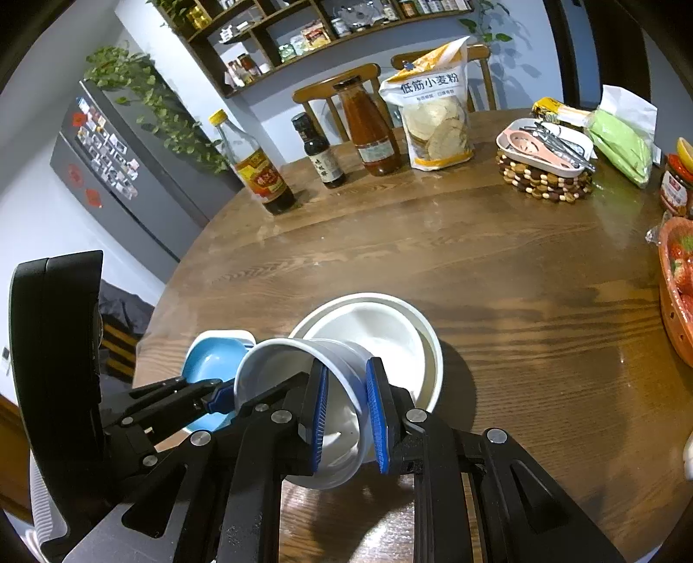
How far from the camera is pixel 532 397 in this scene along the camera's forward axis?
17.0cm

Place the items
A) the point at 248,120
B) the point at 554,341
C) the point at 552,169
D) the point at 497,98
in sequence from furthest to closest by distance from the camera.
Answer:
1. the point at 248,120
2. the point at 497,98
3. the point at 552,169
4. the point at 554,341

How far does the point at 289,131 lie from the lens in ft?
4.342

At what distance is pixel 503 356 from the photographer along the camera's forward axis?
0.663ft

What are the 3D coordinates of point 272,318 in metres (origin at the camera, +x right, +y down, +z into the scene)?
(-0.097, 0.030, 0.348)

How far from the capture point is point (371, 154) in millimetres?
401

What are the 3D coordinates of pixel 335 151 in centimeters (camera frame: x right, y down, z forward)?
(-2.2, -35.9, 59.4)

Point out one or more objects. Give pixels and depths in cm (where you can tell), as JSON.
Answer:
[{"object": "wider bowl", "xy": [390, 334], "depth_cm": 21.4}, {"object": "plate", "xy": [435, 360]}, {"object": "blue dish", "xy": [212, 360], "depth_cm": 32.8}]

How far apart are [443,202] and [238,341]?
0.328m

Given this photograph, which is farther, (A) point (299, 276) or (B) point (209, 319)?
(B) point (209, 319)

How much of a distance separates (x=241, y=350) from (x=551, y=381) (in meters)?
0.329

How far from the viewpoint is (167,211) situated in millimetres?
1138

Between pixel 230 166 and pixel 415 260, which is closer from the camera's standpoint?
pixel 415 260

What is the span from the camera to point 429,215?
0.336 metres

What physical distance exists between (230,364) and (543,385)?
0.349 metres

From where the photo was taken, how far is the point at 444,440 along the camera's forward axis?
0.215ft

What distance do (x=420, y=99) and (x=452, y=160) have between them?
11.2 centimetres

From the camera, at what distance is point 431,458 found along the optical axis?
5.9 cm
